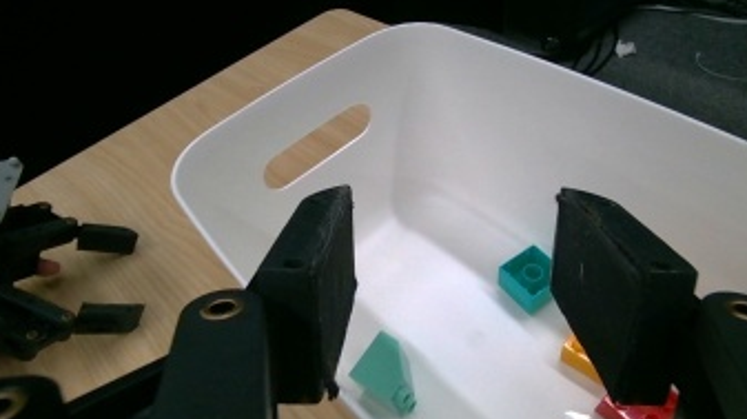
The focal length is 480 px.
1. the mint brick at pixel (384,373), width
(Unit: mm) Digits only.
39
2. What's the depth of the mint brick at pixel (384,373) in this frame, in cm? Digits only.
28.7
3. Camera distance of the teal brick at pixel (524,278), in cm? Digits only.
30.4
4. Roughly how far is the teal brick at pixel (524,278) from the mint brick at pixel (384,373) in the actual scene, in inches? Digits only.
4.1
